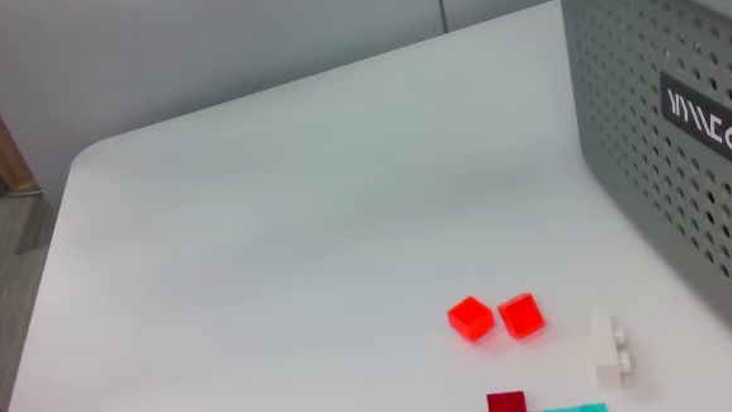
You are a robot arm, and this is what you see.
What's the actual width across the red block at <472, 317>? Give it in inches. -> 0.7
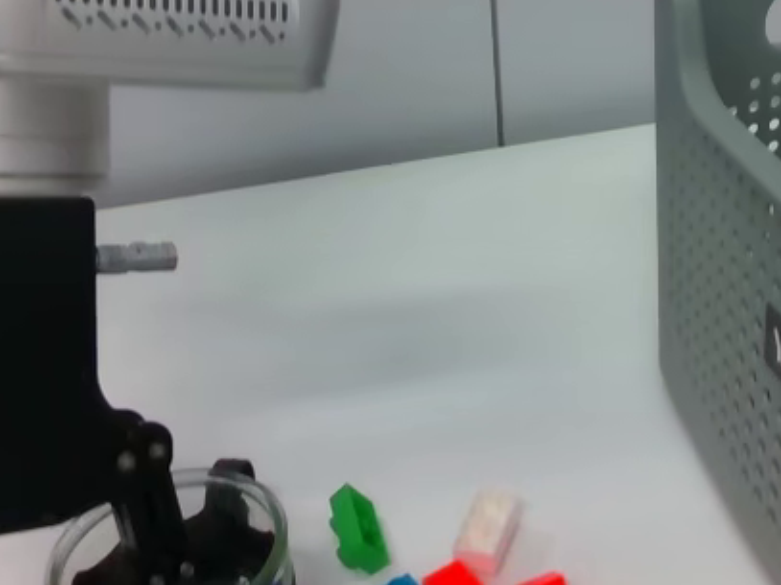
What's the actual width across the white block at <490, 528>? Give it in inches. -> 0.7
